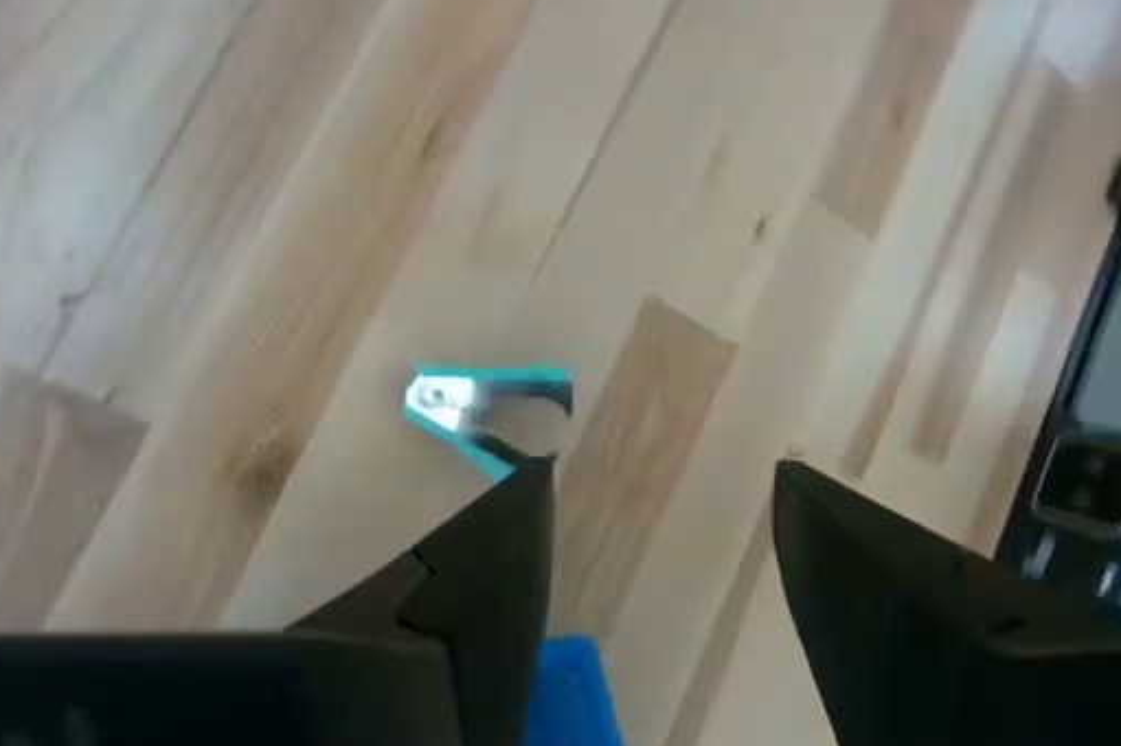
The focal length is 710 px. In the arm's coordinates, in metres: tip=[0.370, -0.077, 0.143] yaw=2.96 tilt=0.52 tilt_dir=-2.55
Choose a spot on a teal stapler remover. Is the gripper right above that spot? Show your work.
Teal stapler remover: at (483, 396)
Spot straight below the gripper: (480, 426)
Offset right in the image ≈ 0.001 m
Offset up in the image ≈ 0.010 m
Image right, in the arm's axes = (cos(yaw), sin(yaw)) = (cos(2.96), sin(2.96)) = (-0.984, 0.181)
Image up, in the arm's axes = (-sin(yaw), cos(yaw)) = (-0.181, -0.984)
Move = offset right × image right + offset up × image up = 0.001 × (-0.984, 0.181) + 0.010 × (-0.181, -0.984) = (-0.003, -0.010) m
Target = tip + move = (0.370, -0.077) + (-0.003, -0.010) = (0.367, -0.087) m
Length of the move = √((-0.003)² + (-0.010)²) = 0.010 m
Lined up (within 0.02 m)? 0.010 < 0.02, so yes
